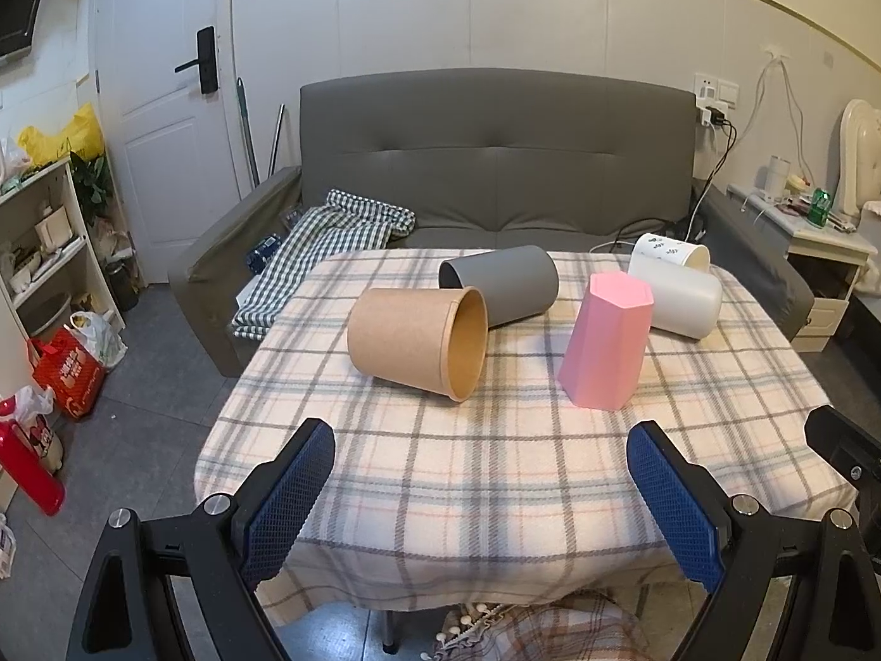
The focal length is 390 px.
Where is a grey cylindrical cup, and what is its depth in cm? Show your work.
Location: (517, 281)
Opposite edges: (492, 251), (506, 322)
Span in the image = √((506 − 492)² + (322 − 251)²) = 72 px
Actual span ≈ 6.8 cm
Distance from the camera = focal length × actual span / span in the image = 390 × 6.8 / 72 = 36.8 cm
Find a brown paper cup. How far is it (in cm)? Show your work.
Location: (422, 338)
Opposite edges: (417, 289), (417, 387)
Span in the image = 387 − 289 = 98 px
Actual span ≈ 7.1 cm
Distance from the camera = focal length × actual span / span in the image = 390 × 7.1 / 98 = 28.3 cm
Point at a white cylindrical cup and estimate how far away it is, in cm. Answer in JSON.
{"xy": [685, 295], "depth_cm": 33.9}
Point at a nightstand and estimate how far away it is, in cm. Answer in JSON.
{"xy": [802, 237], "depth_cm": 78.6}
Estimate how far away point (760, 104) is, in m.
0.906
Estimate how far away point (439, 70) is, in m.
0.909
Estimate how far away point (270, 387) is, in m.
0.309
